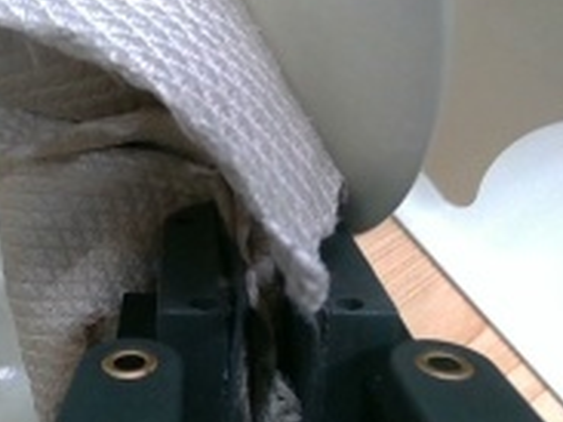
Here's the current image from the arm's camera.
Less than 30 centimeters from the camera: is that where the spot at pixel (416, 232) is? Format: JSON
=> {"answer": true}
Length of the straight line joining the spot at pixel (416, 232) and the spot at pixel (549, 365) in centimeters? Format: JSON
=> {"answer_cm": 5.1}
Please identify which of the spot at pixel (164, 192) and the spot at pixel (173, 346) is nearest the camera. Format: JSON
=> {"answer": "spot at pixel (173, 346)"}
Which of these two is further from the camera: the spot at pixel (549, 365), the spot at pixel (352, 411)? Format: JSON
=> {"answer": "spot at pixel (549, 365)"}
How far is the spot at pixel (259, 284) from me, looking through this camera in centimeters? Format: JSON
=> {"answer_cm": 9.1}
Determine the distance from the spot at pixel (352, 411) to the spot at pixel (47, 161). I need it in centimeters. Format: JSON
=> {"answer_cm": 5.4}
what depth is the spot at pixel (47, 161) at
I need it in centimeters. Format: JSON
=> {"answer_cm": 9.4}
